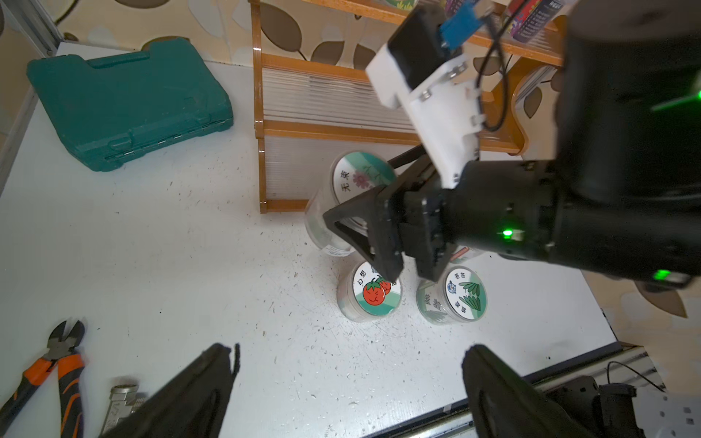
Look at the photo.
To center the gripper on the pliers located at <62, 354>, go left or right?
left
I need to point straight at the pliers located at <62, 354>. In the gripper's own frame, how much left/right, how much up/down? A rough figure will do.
left 34cm; down 18cm
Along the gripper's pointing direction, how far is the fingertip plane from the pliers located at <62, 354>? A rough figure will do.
approximately 13cm
